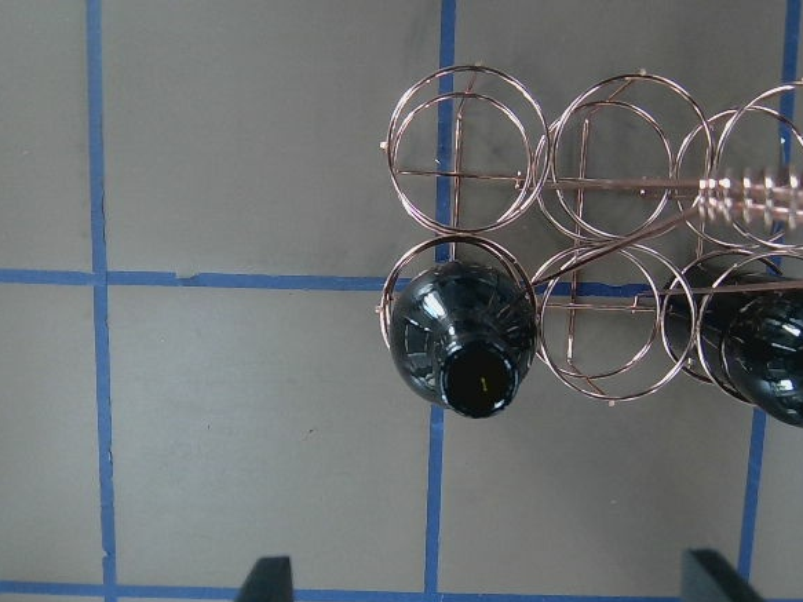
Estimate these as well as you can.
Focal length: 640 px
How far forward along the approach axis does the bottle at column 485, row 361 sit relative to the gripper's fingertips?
4.9 cm forward.
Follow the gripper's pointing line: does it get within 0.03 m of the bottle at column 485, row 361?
nope
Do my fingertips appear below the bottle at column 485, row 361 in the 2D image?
Yep.
